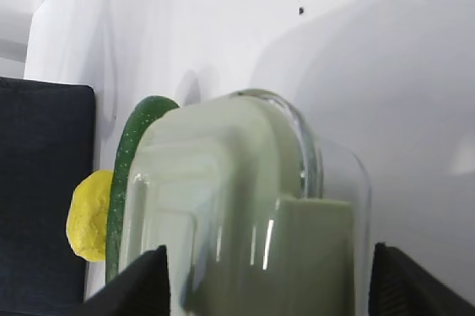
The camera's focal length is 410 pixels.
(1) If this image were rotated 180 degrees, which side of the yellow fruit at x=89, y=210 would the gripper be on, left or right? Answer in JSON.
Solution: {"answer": "left"}
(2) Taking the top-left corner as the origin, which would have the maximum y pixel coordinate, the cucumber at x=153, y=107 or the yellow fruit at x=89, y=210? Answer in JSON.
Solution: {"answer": "the yellow fruit"}
